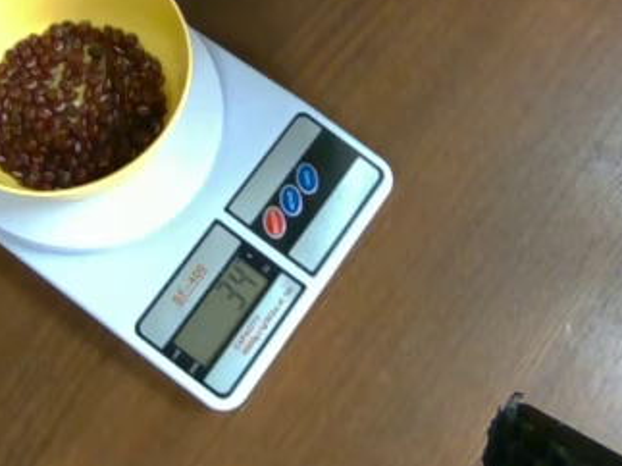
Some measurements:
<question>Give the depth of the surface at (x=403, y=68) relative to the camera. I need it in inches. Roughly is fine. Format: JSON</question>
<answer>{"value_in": 15}</answer>
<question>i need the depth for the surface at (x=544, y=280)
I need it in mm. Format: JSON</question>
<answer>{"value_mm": 350}</answer>
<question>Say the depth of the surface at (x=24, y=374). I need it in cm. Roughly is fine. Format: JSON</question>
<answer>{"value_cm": 30}</answer>
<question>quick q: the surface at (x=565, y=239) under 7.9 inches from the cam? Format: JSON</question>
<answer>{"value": false}</answer>
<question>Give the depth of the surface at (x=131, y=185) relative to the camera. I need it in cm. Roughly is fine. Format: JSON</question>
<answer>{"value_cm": 29}</answer>
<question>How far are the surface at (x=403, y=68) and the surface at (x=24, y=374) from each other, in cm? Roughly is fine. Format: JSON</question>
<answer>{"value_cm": 27}</answer>
